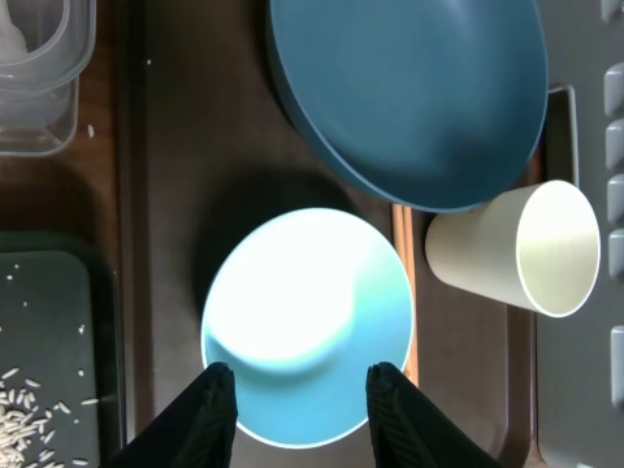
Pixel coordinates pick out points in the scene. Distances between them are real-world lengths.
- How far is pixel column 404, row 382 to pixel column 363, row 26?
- 10.1 inches.
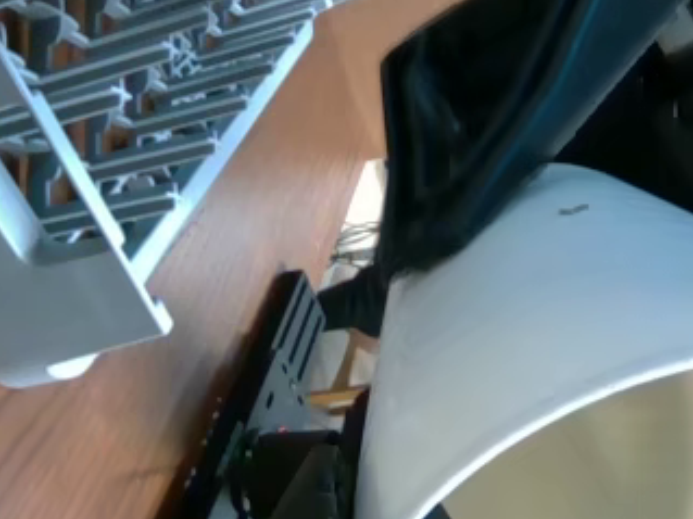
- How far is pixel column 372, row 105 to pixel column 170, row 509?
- 23.2 inches.
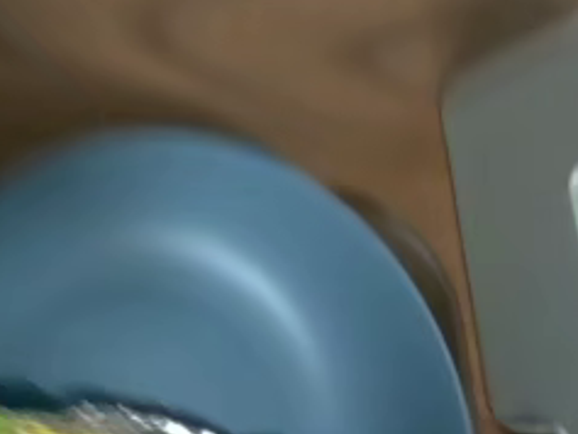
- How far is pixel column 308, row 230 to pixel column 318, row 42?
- 4.7 inches.
